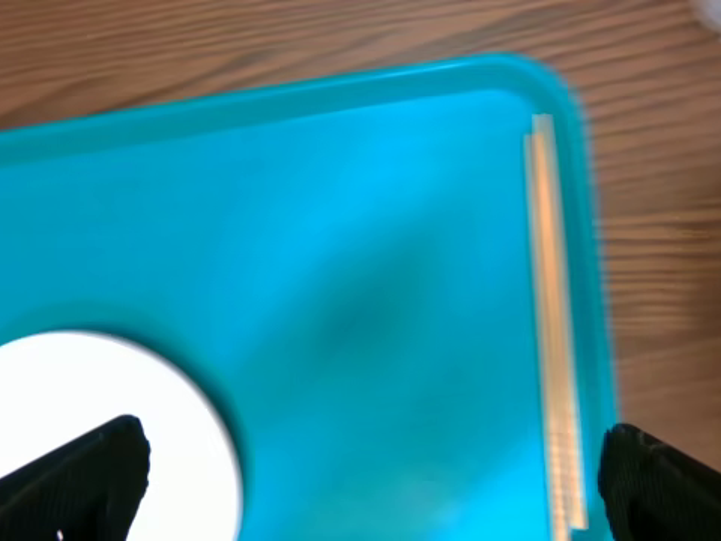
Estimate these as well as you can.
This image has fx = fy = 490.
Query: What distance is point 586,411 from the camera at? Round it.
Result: 11 inches
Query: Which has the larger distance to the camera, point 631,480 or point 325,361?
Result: point 325,361
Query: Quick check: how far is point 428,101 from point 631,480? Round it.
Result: 9 inches
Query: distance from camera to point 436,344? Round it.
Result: 11 inches
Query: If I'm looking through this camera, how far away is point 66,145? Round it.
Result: 11 inches
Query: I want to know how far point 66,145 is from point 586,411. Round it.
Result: 13 inches
